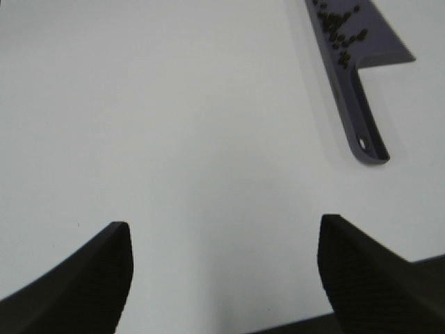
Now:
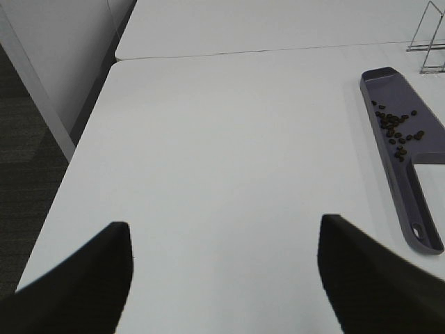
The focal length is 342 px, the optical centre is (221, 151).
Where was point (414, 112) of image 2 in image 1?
[357, 7]
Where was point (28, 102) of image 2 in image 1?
out of view
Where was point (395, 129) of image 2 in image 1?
[338, 31]
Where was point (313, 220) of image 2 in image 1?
[259, 146]
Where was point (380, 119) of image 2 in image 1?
[322, 20]
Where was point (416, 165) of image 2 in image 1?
[360, 71]
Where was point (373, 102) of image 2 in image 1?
[315, 1]
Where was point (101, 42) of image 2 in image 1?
out of view
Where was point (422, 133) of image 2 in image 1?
[365, 31]
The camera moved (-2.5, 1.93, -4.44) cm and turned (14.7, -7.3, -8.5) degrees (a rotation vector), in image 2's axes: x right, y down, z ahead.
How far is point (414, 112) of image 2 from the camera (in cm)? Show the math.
Same point in image 1: (357, 7)
Lens distortion: small
Without the rotation = (357, 7) rotated by (-14.7, 7.3, 8.5) degrees = (413, 120)
Parallax in y = 120 - 112 = 8 px, too small to triangulate
Depth ≈ 51.3 cm
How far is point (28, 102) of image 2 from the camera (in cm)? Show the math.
Same point in image 1: out of view, so can't triangulate
Depth ≈ 175.3 cm
